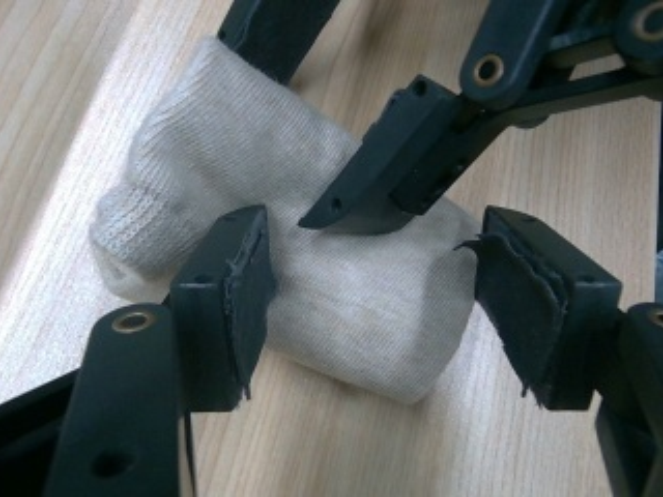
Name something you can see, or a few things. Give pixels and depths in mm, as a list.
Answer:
- small off-white sock (320, 280): 94 mm

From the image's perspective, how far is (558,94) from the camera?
0.246 feet

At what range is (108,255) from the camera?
0.089 m

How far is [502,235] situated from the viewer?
81mm

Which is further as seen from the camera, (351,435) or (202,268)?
(351,435)

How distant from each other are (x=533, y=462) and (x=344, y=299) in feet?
0.225

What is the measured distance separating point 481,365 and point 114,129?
0.408ft

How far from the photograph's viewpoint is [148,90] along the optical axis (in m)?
0.137

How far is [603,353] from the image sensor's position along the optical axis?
63 millimetres

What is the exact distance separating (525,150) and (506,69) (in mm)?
76

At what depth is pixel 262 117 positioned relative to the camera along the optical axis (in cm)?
9.3

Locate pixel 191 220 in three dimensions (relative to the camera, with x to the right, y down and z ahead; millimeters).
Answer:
(-27, -5, 86)

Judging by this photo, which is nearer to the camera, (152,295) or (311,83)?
(152,295)

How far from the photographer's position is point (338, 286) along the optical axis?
97 millimetres

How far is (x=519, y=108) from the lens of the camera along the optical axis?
7.7 cm

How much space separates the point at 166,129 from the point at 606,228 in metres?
0.126

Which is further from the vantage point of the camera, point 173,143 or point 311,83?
point 311,83

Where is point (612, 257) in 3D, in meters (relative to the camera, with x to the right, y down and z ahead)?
(0.085, 0.003, 0.132)
